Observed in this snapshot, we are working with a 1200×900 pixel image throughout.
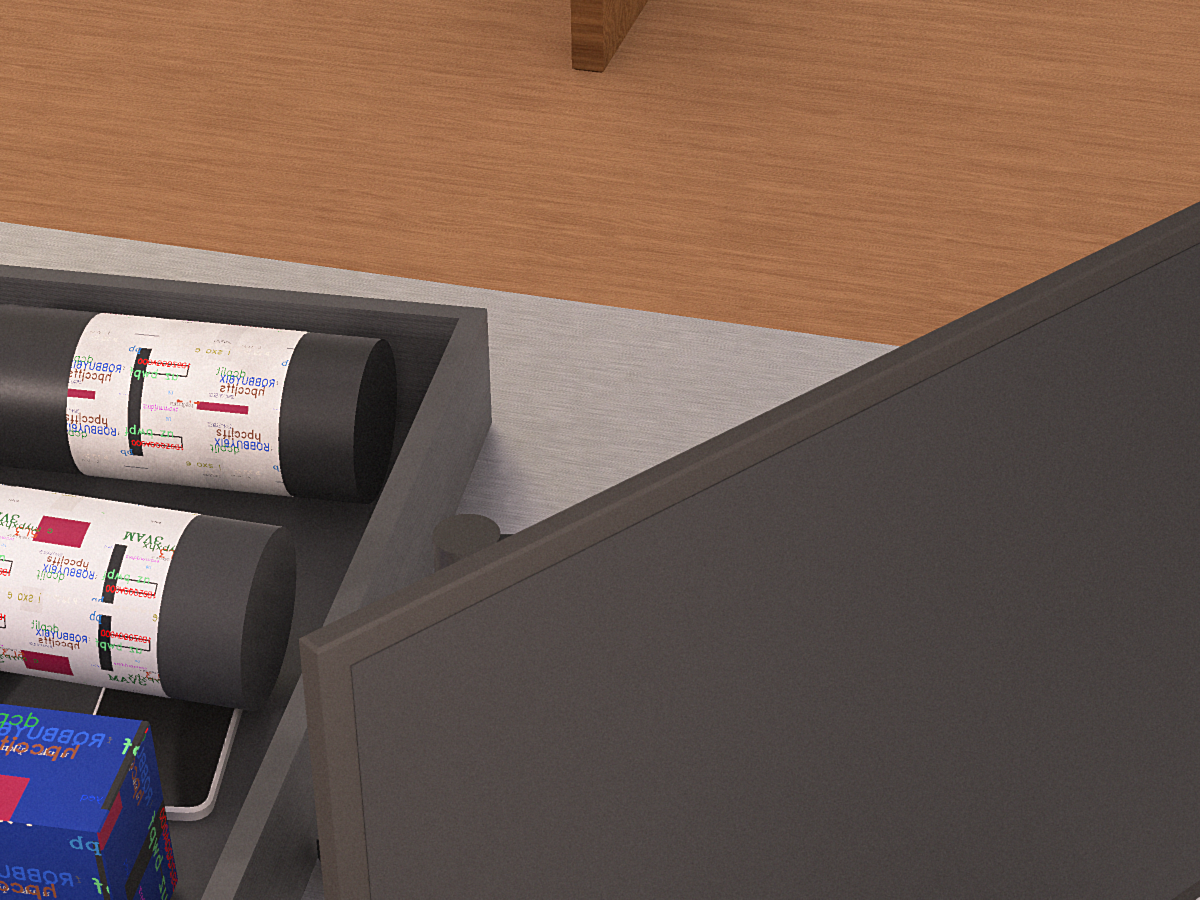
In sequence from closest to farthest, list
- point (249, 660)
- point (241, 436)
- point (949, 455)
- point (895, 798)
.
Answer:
point (949, 455) < point (895, 798) < point (249, 660) < point (241, 436)

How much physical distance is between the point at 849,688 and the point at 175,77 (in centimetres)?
289.0

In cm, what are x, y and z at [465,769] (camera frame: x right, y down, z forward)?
(-3.5, 8.4, 67.6)

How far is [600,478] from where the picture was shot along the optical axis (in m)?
1.40

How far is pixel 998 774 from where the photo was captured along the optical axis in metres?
0.86

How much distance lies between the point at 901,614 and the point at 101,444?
2.218ft

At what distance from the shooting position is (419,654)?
644mm

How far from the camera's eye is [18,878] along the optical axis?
41.63 inches

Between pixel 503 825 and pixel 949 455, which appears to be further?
pixel 949 455

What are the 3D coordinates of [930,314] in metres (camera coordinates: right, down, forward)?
(0.385, -0.158, 3.001)

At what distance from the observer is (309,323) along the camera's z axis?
1417 millimetres

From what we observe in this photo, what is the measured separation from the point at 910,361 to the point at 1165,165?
8.747ft

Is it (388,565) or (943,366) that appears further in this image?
(388,565)

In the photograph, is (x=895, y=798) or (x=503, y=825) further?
(x=895, y=798)

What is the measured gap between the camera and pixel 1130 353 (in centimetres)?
79.5

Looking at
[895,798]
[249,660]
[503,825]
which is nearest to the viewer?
[503,825]

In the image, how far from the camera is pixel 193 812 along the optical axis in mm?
1172

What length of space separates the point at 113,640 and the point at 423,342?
29.6cm

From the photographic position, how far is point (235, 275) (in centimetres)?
158.3

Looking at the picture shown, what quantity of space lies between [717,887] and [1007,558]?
5.36 inches

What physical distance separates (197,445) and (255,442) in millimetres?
32

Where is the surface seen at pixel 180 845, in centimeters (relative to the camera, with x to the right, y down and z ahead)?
(-18.9, 17.9, 116.4)

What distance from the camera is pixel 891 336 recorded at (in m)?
2.96
